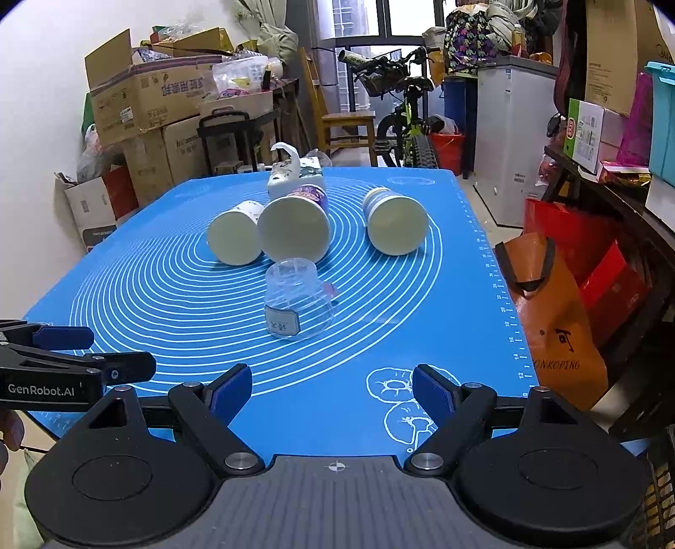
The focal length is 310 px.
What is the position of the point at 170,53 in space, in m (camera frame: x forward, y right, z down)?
(0.816, -0.649, -0.943)

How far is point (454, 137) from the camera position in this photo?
68.84 inches

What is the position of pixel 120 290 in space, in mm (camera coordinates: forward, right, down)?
(344, -287, -9)

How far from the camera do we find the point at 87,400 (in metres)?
0.105

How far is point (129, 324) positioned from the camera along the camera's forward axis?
289mm

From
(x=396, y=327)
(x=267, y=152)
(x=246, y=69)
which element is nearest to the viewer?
(x=396, y=327)

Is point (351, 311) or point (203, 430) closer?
point (203, 430)

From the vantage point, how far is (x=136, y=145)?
816mm

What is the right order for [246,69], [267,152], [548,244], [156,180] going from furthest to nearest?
[267,152], [156,180], [246,69], [548,244]

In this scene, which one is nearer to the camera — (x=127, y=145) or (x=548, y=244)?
(x=548, y=244)

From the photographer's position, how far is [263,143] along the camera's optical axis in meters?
1.415

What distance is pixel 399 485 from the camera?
50mm

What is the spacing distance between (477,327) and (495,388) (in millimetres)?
64

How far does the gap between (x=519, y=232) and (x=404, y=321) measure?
136.6 cm

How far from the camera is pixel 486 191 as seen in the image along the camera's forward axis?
1.516m

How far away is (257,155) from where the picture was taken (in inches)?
56.87

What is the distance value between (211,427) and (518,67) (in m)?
1.467

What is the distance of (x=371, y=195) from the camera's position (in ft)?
1.220

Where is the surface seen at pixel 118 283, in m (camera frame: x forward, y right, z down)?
(0.360, -0.304, -0.019)

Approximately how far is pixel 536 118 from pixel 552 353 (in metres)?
1.060

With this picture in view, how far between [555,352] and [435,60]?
2.114 meters

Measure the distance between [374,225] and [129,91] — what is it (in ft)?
2.888

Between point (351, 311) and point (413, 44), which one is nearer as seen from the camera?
point (351, 311)
